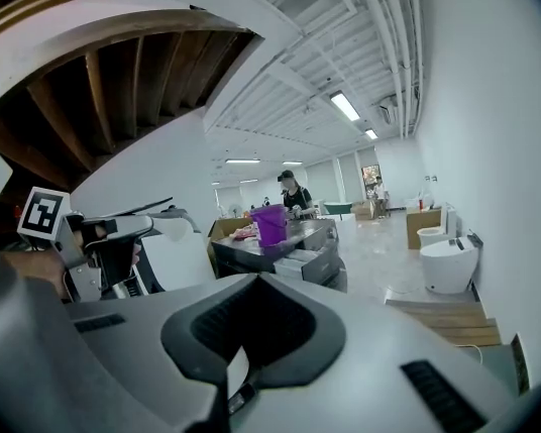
Prompt: How far is the spot at (326, 185) to the spot at (246, 185) (metres)?
Response: 2.81

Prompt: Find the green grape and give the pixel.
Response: not visible

Prompt: Do you see a bucket anywhere? Answer yes or no.
Response: yes

